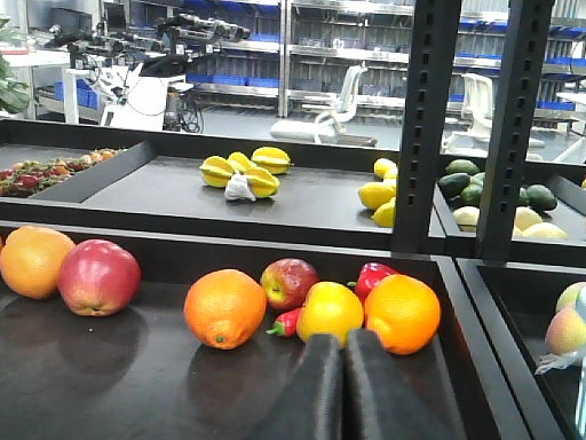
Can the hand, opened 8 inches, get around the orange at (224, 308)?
Yes.
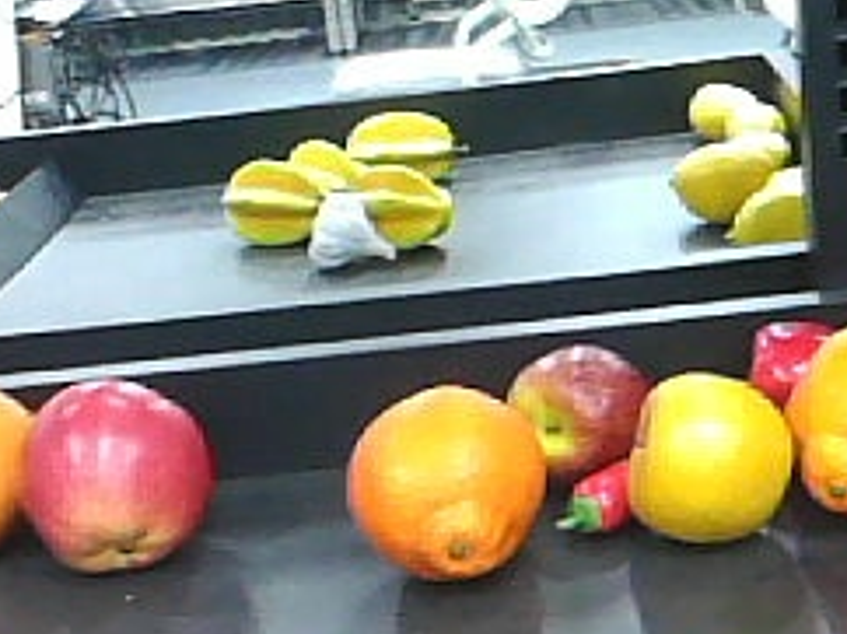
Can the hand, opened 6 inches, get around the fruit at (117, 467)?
Yes.
